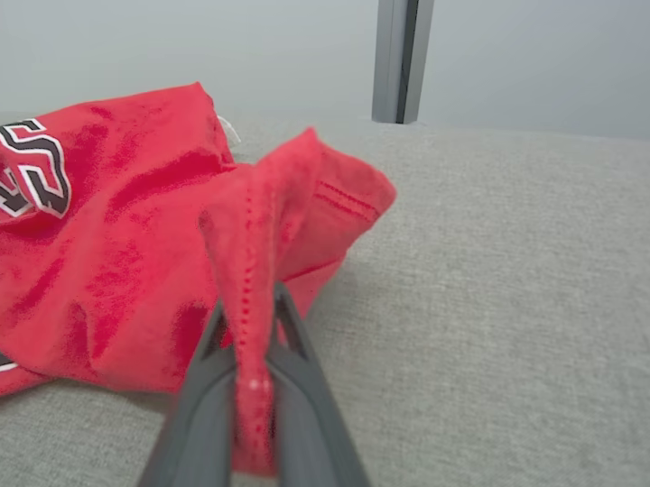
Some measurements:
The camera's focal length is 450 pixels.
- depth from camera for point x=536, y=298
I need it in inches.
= 7.8
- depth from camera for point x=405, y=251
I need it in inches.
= 8.7
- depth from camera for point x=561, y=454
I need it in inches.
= 5.7
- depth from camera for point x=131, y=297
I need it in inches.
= 6.0
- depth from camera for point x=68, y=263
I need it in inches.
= 6.5
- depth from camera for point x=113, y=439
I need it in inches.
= 5.6
